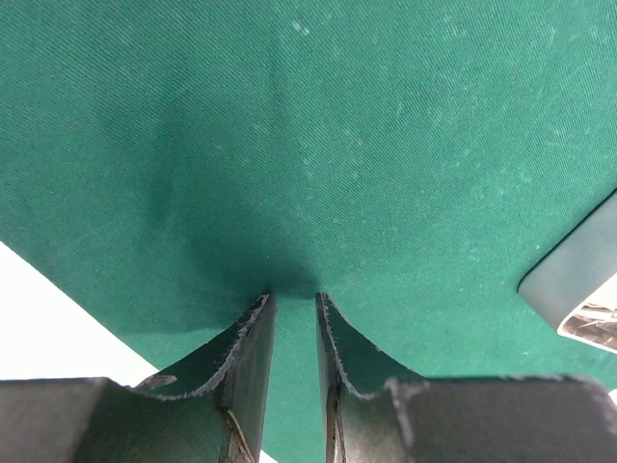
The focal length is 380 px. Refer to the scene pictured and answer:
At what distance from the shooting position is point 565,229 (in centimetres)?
17.9

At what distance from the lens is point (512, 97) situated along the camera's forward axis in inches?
4.82

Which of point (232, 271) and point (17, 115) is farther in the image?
point (232, 271)

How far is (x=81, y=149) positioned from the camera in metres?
0.094

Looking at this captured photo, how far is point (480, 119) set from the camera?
4.88 inches

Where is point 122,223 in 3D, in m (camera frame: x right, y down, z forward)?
(-0.056, -0.003, 0.109)

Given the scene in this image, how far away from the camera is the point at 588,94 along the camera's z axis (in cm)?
13.1

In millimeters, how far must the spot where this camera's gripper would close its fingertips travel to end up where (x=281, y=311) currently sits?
10

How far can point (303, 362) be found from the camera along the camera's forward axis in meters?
0.181

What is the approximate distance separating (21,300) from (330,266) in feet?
0.329

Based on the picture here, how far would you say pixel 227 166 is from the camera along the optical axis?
0.108m

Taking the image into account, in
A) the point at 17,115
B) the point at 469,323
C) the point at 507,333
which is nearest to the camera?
the point at 17,115

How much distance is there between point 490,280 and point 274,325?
112 millimetres

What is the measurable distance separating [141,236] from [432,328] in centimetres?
15.2

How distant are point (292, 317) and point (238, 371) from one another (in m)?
0.075

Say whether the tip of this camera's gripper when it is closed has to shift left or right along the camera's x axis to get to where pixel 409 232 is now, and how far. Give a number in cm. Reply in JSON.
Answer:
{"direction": "right", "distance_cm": 4.5}

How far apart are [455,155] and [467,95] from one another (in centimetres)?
2.1

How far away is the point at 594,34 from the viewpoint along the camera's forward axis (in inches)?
4.61

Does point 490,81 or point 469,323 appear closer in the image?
point 490,81

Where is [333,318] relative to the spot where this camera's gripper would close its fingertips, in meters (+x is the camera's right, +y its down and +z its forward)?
(0.014, 0.001, -0.036)

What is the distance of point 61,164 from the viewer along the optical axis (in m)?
0.094

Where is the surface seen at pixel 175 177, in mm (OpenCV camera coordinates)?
(-39, -16, 106)

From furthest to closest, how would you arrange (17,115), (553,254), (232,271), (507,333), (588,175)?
(507,333) → (553,254) → (588,175) → (232,271) → (17,115)

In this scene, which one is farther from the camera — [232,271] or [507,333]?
[507,333]

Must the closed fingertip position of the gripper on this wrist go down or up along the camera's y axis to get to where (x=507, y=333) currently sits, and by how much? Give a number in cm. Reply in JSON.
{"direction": "down", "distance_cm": 3.7}

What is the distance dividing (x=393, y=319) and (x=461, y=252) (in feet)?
0.151

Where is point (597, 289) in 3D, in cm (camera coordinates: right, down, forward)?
(12.7, 2.5, 16.7)
